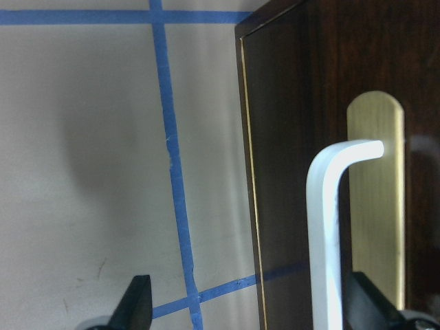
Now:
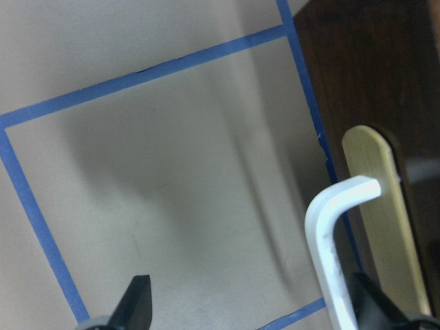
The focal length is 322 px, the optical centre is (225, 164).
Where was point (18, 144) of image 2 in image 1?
out of view
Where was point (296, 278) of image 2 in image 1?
[114, 288]
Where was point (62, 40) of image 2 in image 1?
out of view
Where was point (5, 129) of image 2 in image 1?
out of view
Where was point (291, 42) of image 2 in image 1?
[151, 32]
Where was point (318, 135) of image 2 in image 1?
[167, 138]
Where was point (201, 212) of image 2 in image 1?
[4, 194]
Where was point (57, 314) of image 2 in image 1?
out of view
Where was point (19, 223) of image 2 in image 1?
out of view
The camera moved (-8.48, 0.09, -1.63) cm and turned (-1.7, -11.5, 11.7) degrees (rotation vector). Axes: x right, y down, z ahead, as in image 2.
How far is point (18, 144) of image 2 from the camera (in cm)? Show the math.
Same point in image 1: out of view, so can't triangulate
Depth by eye ≈ 24.4 cm
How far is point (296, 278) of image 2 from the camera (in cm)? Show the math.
Same point in image 1: (114, 288)
Lens distortion: small
With the camera's turn undone = (114, 288) rotated by (1.7, 11.5, -11.7) degrees = (208, 285)
Disparity in x = 208 − 296 = -88 px
Pixels from centre = 208 − 225 = -17 px
Depth = (focal length × move right − pixels from centre × move ahead) / disparity = (322 × (-8.48) − (-17) × (-1.63)) / (-88) = (-2730.56 − 27.71) / (-88) = -2758.27 / (-88) = 31.3 cm
